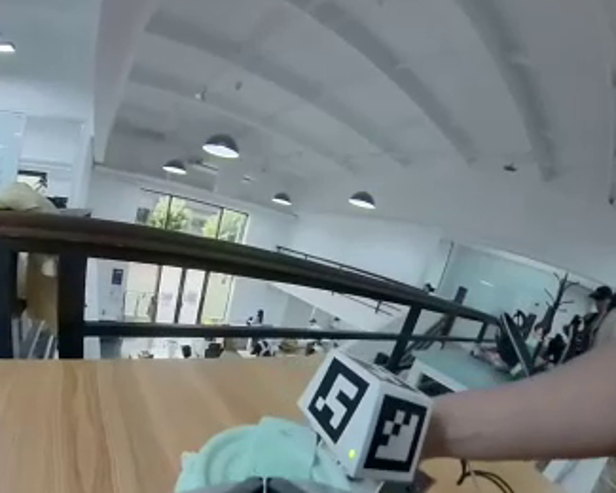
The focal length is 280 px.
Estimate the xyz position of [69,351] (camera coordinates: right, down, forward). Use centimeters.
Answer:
(-52.4, 20.0, 46.5)

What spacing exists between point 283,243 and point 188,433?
7.418m

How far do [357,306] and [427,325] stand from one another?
1479 millimetres

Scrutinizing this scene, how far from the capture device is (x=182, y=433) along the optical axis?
1.029ft

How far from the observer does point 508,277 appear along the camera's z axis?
4.956 m

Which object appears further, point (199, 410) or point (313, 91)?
point (313, 91)

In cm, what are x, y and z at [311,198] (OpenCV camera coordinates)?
(10.3, -121.8, 749.6)

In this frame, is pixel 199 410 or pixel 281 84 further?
pixel 281 84

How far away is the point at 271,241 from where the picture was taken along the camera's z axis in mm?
7621

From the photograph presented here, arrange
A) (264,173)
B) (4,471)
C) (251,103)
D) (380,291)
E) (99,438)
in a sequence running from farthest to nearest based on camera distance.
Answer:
(264,173) → (251,103) → (380,291) → (99,438) → (4,471)

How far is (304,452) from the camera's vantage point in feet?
0.401

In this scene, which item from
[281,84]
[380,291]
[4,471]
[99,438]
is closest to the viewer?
[4,471]

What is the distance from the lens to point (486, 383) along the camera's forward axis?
1.130 m

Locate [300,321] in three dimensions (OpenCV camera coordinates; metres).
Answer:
(-0.155, 1.756, 6.654)

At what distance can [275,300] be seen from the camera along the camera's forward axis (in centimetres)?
686.8

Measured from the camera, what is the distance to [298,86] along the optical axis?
4.354 meters

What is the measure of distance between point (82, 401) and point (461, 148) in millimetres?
5889

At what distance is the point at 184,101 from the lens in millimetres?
4763

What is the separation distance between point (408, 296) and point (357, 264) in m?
5.578

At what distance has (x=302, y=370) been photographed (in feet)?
2.188

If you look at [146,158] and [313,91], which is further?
[146,158]

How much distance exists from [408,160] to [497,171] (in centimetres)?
167.2

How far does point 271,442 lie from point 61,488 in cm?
27.1
